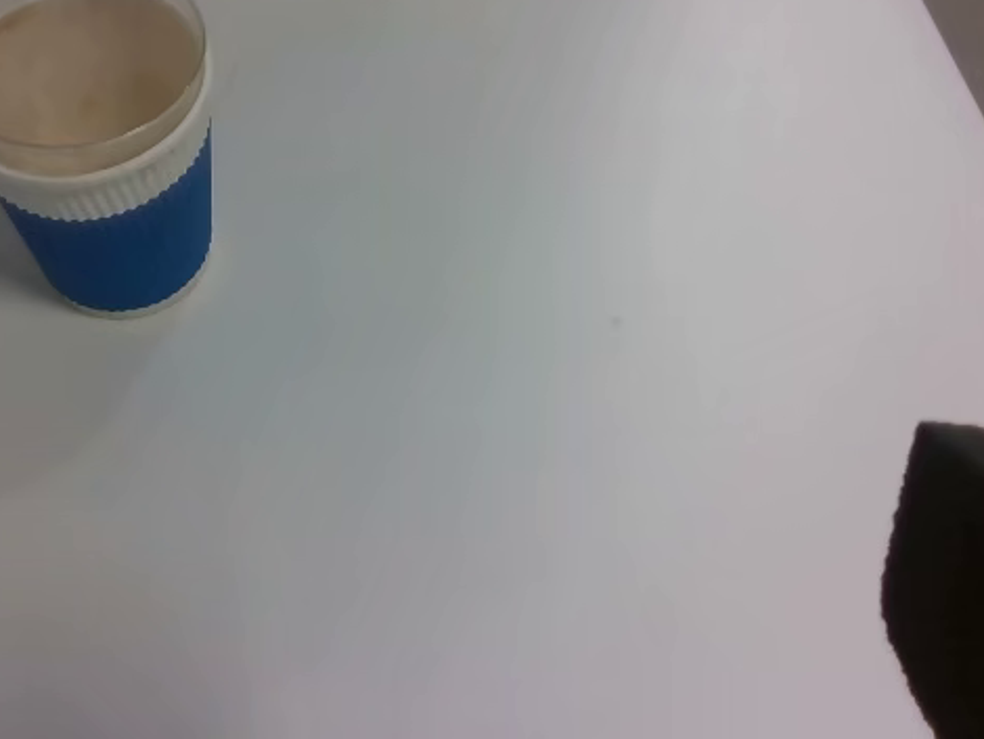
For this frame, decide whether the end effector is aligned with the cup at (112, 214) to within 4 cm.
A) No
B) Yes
A
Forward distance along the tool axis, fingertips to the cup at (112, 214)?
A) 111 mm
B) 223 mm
B
